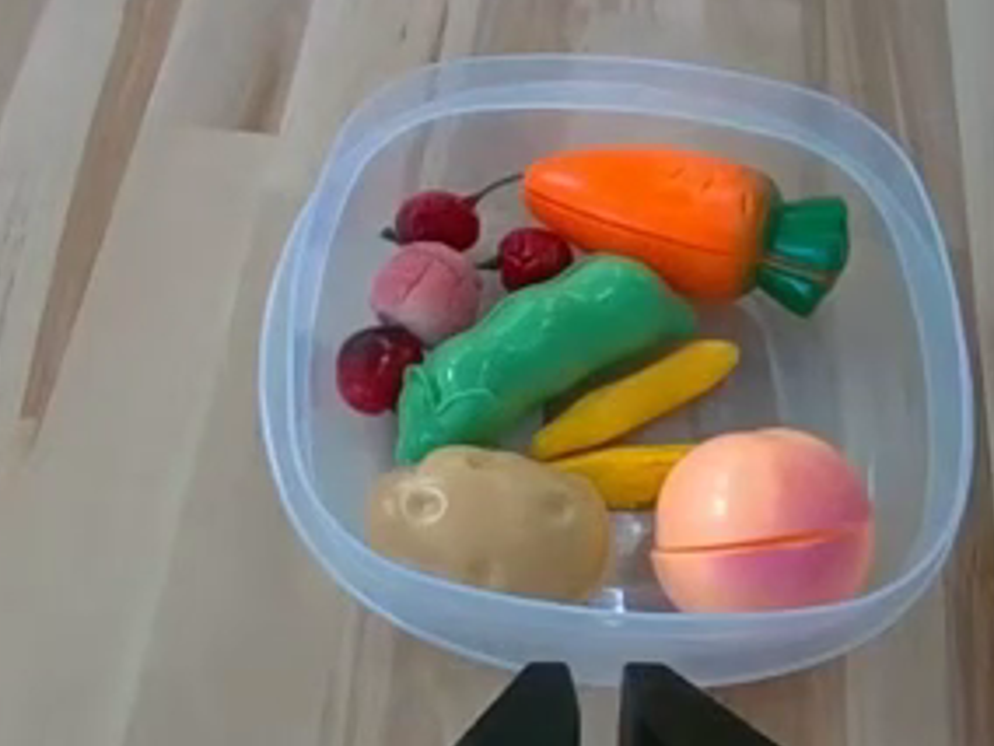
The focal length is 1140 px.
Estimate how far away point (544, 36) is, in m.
0.392
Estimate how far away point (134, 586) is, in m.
0.296
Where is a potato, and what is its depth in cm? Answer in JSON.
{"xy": [484, 516], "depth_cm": 27.1}
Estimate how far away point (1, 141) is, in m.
0.357
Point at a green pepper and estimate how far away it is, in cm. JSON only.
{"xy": [547, 348], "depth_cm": 29.5}
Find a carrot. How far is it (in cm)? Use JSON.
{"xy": [677, 218], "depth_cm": 30.5}
